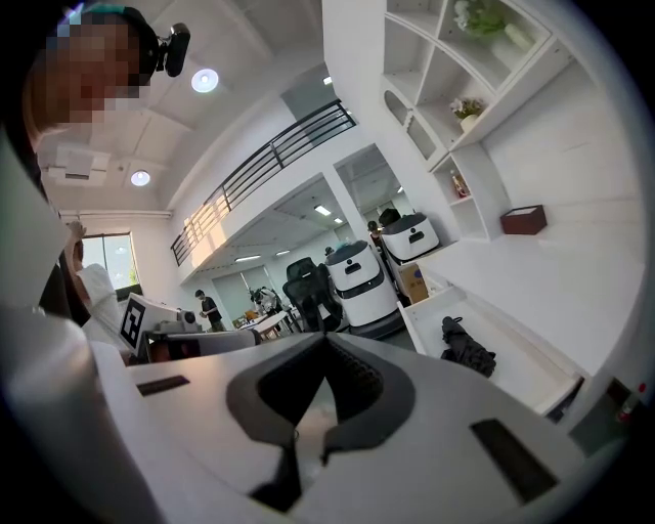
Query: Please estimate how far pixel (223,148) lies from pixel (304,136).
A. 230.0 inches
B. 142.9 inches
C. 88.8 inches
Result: C
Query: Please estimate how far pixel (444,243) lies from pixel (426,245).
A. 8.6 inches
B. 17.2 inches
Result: B
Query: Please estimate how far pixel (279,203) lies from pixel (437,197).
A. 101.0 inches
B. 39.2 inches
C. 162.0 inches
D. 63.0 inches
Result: A
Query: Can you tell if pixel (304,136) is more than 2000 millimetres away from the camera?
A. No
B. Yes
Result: B
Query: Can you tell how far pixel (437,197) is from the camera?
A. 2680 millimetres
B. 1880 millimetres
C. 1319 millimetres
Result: C
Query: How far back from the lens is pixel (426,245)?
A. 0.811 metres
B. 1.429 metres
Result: B
